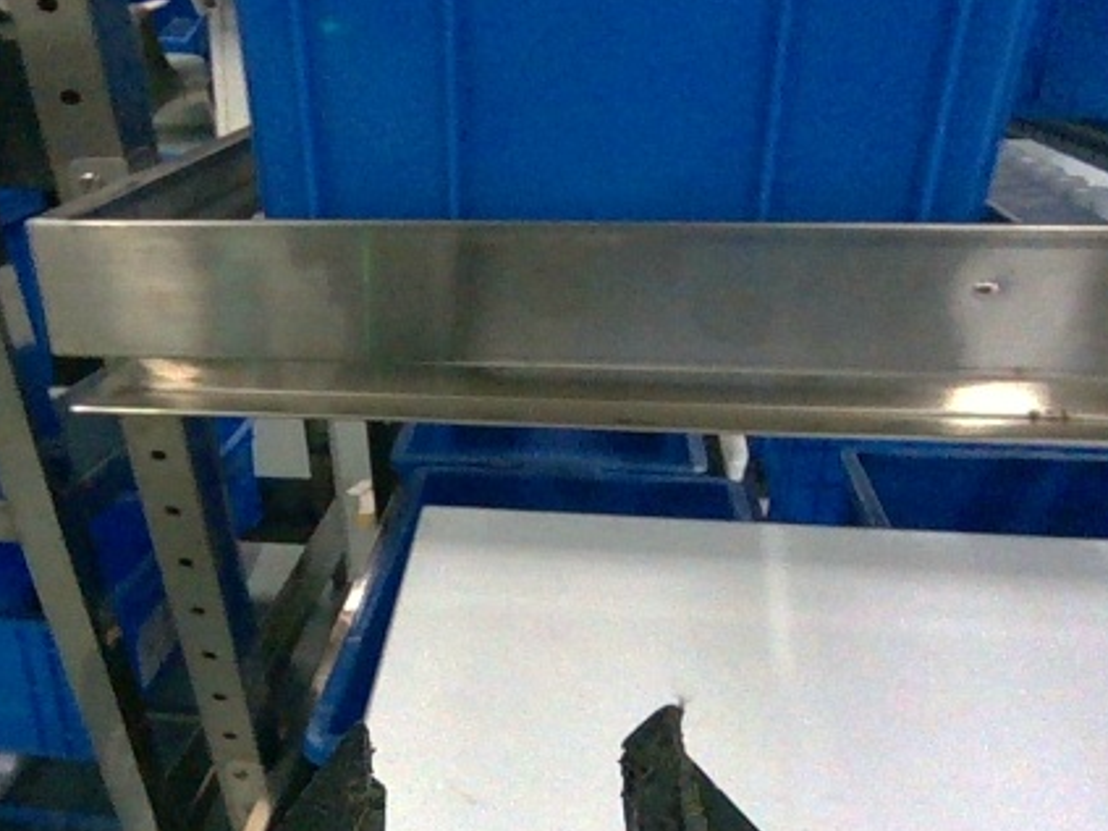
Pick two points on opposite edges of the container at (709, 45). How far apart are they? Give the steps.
Real span ~ 31.8 cm
Opposite edges: (244, 45), (1025, 45)
Span in pixels = 1025 - 244 = 781 px
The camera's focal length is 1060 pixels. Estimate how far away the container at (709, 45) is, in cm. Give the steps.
Depth = focal length * real span / span in pixels = 1060 * 31.8 / 781 = 43.2 cm
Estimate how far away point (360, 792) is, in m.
0.09
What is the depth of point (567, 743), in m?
0.46
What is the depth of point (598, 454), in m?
1.13
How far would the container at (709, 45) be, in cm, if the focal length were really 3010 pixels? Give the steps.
Depth = focal length * real span / span in pixels = 3010 * 31.8 / 781 = 122.6 cm
